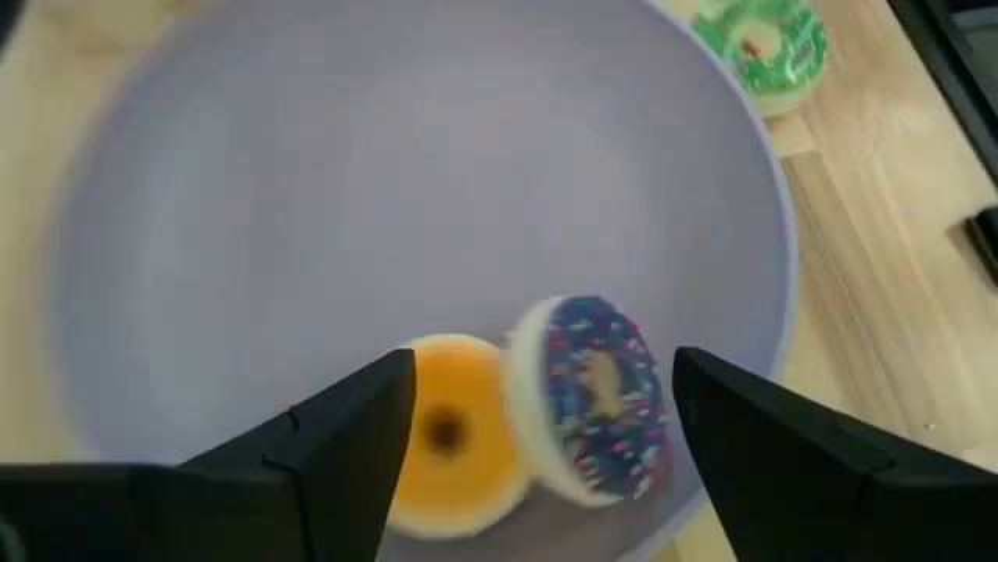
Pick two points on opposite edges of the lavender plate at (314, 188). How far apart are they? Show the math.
Actual size ≈ 18.9 cm
Edges: (52, 281), (796, 281)
Size in the image = 796 − 52 = 744 px
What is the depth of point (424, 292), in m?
0.150
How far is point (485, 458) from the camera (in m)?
0.117
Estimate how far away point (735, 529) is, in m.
0.084
